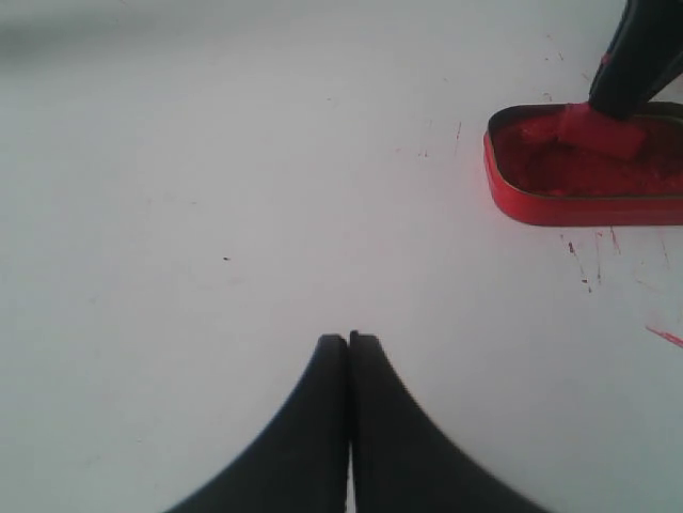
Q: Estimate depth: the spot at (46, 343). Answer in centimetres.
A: 27.2 cm
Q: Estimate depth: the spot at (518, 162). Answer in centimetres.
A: 34.2 cm
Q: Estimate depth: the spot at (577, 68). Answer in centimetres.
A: 43.7 cm
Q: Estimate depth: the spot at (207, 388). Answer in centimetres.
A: 24.8 cm
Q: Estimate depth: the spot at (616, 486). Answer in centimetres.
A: 21.6 cm
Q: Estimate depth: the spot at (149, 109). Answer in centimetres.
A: 42.2 cm
